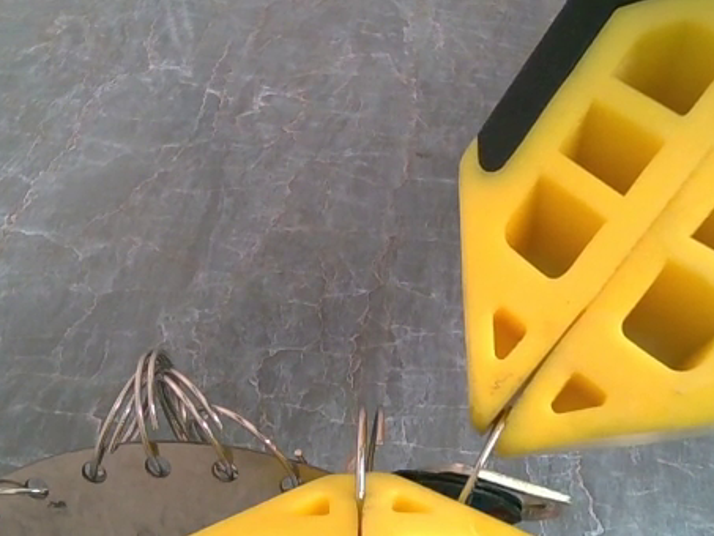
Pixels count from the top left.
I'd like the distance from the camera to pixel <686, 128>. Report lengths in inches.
2.9 in
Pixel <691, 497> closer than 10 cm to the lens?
no
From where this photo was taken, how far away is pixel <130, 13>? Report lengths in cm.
42.1 cm
